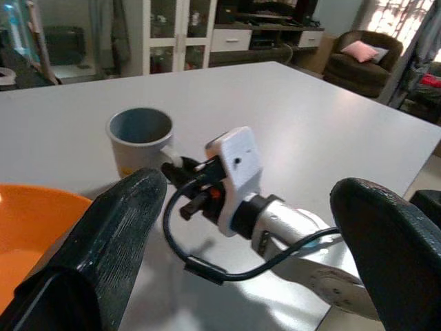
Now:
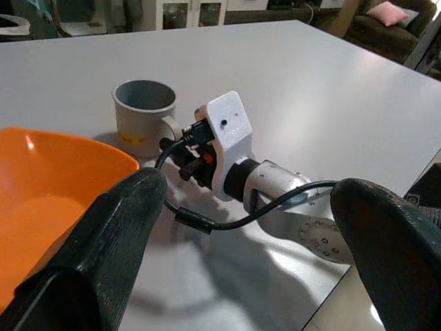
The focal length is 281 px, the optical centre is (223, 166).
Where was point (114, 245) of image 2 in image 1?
on the gripper
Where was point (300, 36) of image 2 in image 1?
[277, 76]
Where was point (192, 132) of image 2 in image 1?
moved
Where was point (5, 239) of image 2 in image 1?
out of view
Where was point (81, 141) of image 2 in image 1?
[55, 193]
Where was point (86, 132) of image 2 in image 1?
[63, 180]
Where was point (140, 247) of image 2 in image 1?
on the gripper
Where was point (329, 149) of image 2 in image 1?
[306, 188]
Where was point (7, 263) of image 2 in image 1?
out of view
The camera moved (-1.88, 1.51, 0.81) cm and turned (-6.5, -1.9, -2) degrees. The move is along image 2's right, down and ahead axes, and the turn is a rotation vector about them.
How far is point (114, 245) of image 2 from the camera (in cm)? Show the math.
Match in image 1: it moves with the camera, so can't triangulate
Depth by eye: about 6.5 cm
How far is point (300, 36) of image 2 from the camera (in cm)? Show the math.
Match in image 1: (277, 76)
Lens distortion: small
With the camera's turn undone = (277, 76) rotated by (6.5, 1.9, 2) degrees = (293, 41)
Shift in x = 293 - 300 = -7 px, too small to triangulate
Depth by eye: about 86.8 cm
